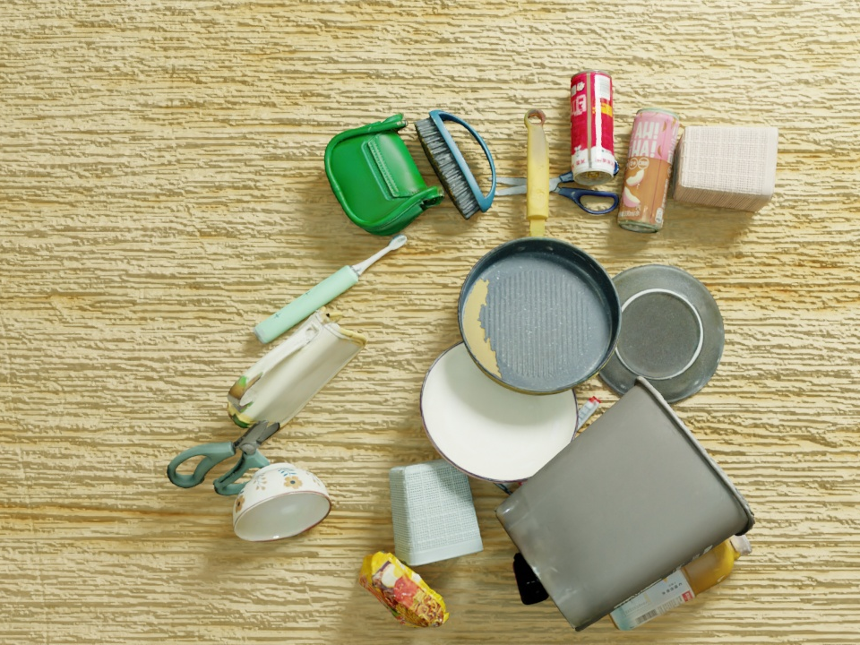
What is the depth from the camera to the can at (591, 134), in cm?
102.0
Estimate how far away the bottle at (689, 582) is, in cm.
99.3
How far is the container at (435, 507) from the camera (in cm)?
97.8
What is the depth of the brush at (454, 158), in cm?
102.5
